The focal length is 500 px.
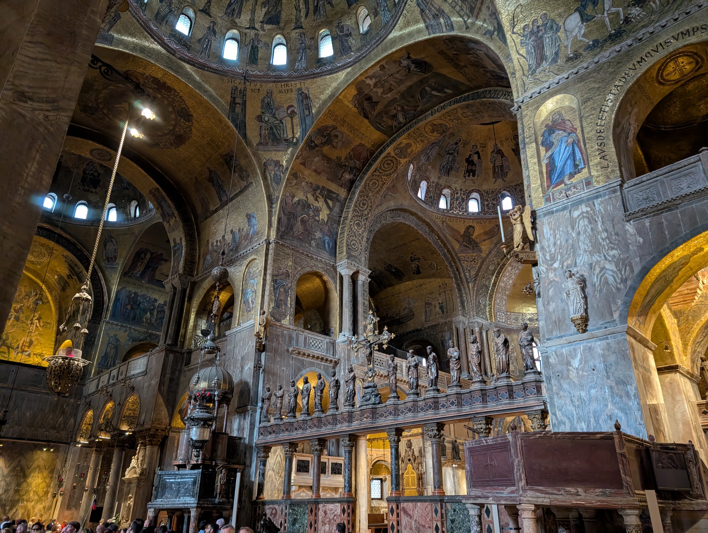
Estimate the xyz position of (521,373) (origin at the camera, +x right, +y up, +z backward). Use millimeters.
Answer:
(7051, -4483, -21078)

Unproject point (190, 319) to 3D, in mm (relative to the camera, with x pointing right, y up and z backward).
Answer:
(-6123, -1996, -18750)

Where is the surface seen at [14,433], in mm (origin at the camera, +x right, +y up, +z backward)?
(-13420, -6581, -19797)

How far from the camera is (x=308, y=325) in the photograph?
19.9 m

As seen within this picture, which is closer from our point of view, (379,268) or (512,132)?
(512,132)

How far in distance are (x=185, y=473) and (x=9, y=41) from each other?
11705mm

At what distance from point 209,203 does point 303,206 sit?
4093 mm

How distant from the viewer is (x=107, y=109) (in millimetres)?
16562

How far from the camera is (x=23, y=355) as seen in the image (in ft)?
74.4

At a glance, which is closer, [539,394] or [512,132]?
[539,394]

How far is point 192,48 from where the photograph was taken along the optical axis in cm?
1606

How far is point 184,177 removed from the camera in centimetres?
1906

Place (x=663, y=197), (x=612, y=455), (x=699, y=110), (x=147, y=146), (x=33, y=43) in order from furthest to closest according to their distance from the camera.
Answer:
1. (x=147, y=146)
2. (x=699, y=110)
3. (x=663, y=197)
4. (x=612, y=455)
5. (x=33, y=43)

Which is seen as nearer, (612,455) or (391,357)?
(612,455)

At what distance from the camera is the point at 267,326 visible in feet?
50.4

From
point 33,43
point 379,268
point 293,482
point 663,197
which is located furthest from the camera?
point 379,268

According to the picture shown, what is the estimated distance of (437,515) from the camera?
9172 mm

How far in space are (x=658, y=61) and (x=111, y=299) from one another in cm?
2233

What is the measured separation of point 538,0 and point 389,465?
1473 cm

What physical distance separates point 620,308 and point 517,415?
10.5 ft

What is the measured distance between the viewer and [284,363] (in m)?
15.4

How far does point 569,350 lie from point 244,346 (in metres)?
10.1

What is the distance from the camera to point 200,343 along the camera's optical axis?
59.9ft
